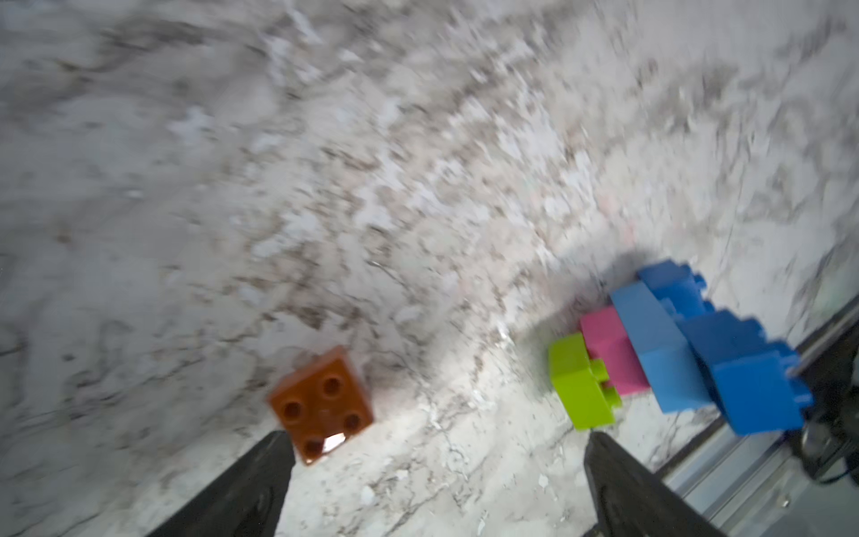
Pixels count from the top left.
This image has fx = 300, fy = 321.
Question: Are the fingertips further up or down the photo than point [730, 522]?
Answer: up

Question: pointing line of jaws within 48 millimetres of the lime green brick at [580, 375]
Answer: no

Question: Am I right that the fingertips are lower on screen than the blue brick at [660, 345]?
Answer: yes

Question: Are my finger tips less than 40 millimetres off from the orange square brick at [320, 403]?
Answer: no

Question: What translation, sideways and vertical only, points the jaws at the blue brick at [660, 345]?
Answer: right by 96 millimetres and up by 5 millimetres

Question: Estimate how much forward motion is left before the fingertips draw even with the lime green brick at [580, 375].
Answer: 44 millimetres

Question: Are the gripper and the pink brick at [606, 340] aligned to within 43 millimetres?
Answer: no

